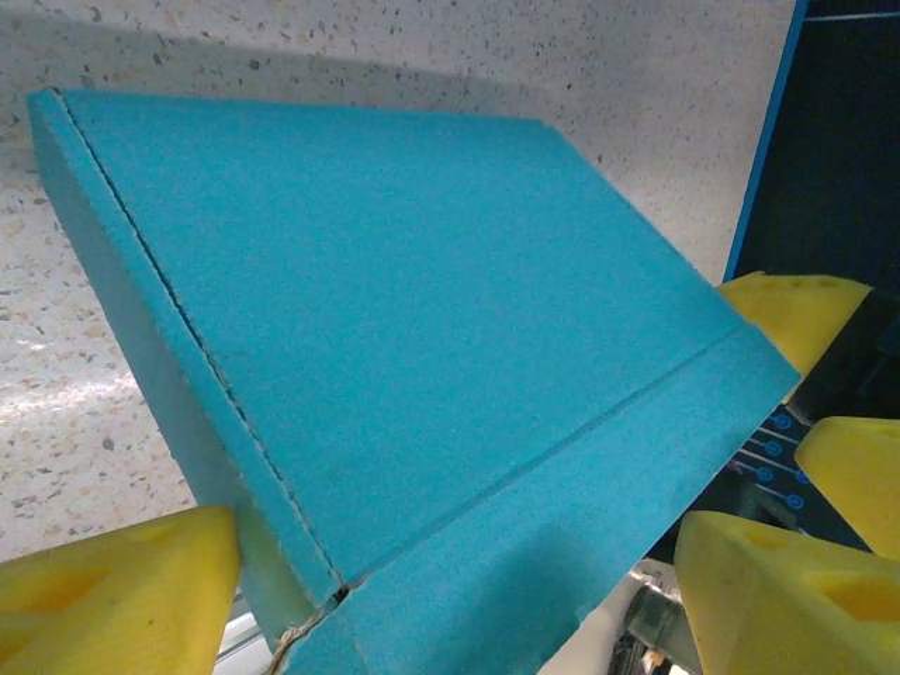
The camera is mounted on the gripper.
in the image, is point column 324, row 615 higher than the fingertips No.
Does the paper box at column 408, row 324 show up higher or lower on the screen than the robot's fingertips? Higher.
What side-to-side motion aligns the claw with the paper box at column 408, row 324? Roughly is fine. Left: 1 cm.
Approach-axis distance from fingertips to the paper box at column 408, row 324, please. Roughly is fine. 4 cm.
